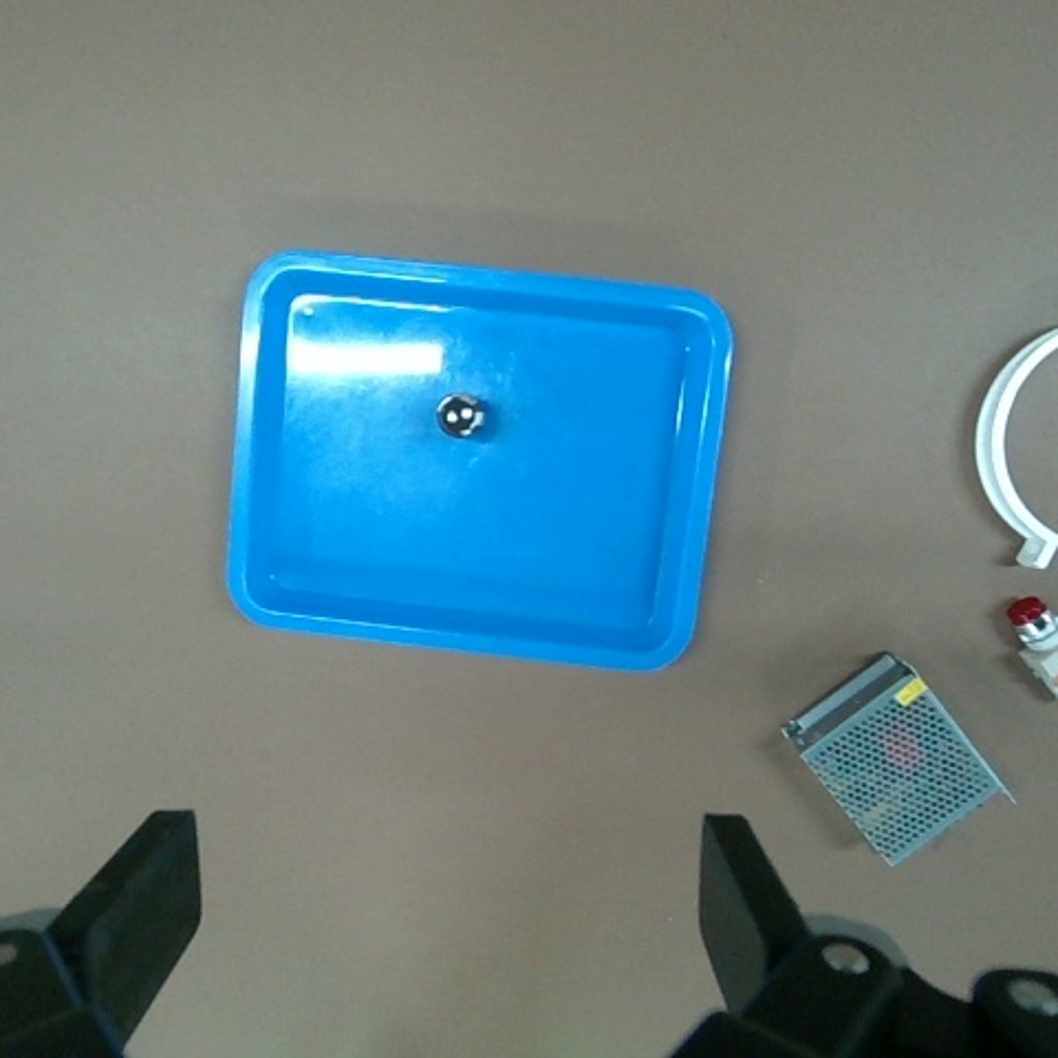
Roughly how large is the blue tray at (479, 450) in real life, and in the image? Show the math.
Physical span ≈ 33.4 cm
Edge pixels: (236, 432), (712, 486)
Apparent span = sqrt((712 - 236)^2 + (486 - 432)^2) = 479 px
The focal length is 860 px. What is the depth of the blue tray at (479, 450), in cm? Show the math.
Distance = focal length * physical span / apparent span = 860 * 33.4 / 479 = 60.0 cm
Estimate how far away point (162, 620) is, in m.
0.64
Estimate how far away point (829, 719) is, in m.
0.61
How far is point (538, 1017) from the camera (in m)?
0.68
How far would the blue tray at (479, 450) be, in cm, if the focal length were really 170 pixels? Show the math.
Distance = focal length * physical span / apparent span = 170 * 33.4 / 479 = 11.9 cm
